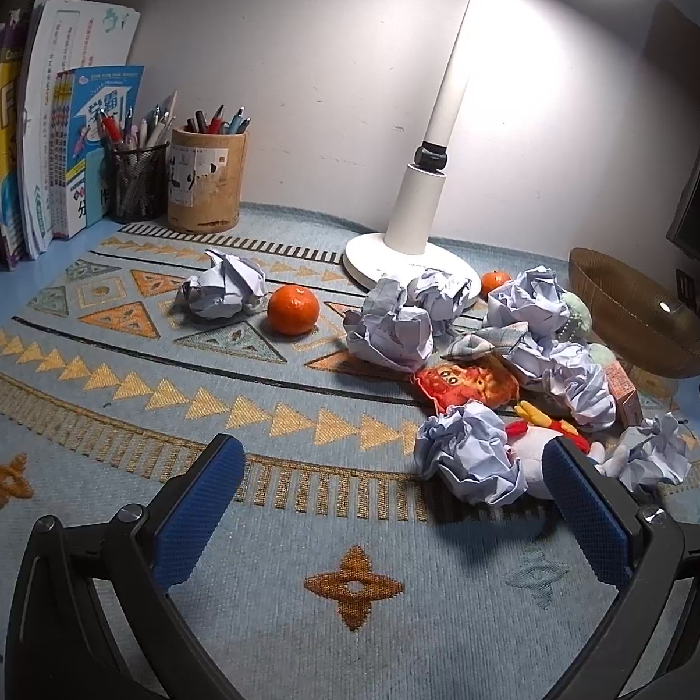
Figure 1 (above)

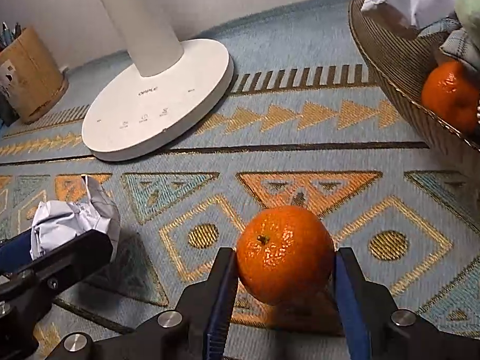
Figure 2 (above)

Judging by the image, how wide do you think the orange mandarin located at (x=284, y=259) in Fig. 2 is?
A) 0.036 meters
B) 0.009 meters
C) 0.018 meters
A
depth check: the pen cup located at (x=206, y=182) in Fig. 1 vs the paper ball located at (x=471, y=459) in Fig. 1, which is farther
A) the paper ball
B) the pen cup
B
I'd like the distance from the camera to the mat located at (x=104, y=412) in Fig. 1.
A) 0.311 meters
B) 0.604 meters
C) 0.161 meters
C
